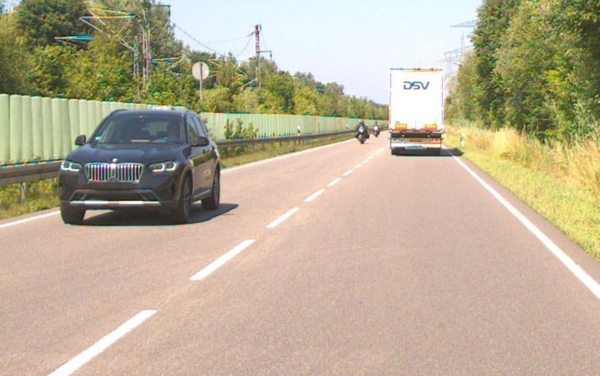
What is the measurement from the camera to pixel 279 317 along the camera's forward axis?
9.72 meters

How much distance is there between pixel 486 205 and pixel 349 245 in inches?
314

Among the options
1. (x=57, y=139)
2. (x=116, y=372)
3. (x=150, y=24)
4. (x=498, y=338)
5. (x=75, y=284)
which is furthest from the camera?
(x=150, y=24)

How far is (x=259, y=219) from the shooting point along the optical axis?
19.6 meters

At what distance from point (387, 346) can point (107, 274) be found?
16.0 feet

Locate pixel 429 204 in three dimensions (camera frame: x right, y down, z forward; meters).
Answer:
(2.44, 0.30, 23.02)

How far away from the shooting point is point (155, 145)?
66.0ft

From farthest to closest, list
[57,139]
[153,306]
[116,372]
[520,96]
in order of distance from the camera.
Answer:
[520,96]
[57,139]
[153,306]
[116,372]

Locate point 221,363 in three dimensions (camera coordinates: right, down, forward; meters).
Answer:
(-0.50, 1.08, 8.13)

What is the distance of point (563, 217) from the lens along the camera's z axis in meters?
18.2

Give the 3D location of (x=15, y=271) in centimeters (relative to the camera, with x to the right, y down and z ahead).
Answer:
(-288, 80, 1305)

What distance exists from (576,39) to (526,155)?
641 centimetres

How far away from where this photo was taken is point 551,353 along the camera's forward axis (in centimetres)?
813

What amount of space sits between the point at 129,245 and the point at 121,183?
3.96 metres

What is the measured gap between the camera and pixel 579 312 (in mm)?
9847

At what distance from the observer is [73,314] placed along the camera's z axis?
1005cm

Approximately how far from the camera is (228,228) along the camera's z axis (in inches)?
697

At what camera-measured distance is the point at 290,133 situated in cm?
7432

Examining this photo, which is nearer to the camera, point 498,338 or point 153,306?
point 498,338

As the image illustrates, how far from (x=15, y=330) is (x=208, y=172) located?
439 inches

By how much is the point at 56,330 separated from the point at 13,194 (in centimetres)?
1470

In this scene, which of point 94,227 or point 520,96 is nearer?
point 94,227

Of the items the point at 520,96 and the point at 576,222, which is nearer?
the point at 576,222
